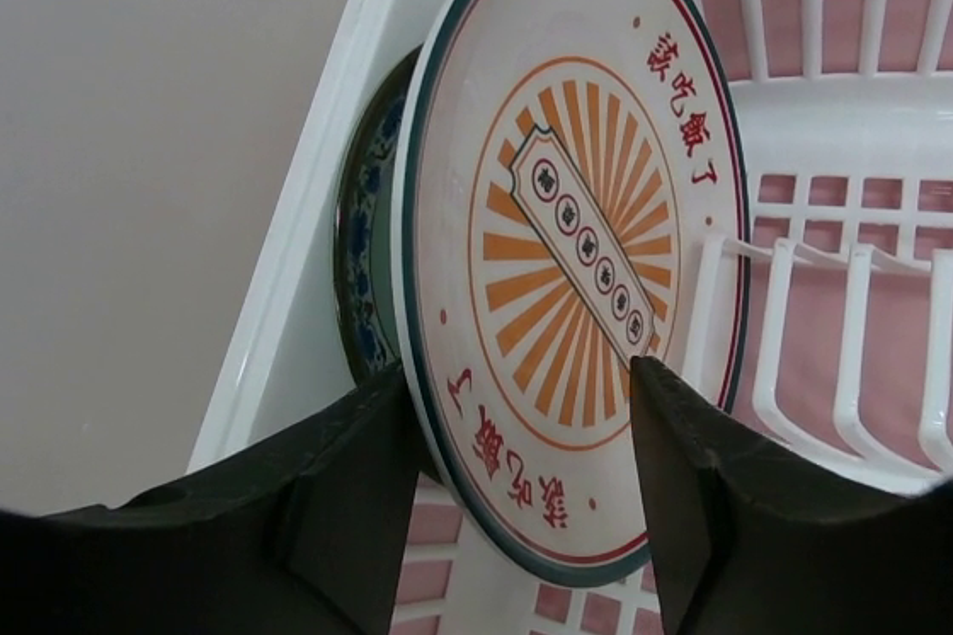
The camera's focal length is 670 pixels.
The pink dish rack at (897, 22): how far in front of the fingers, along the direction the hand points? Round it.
approximately 0.13 m

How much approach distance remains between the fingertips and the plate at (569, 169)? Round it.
approximately 0.06 m

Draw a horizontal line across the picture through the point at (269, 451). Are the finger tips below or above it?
above

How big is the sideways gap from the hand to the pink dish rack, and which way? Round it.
right 0.12 m

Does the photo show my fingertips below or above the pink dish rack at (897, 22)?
below

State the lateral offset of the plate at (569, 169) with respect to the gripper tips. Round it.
right 0.01 m

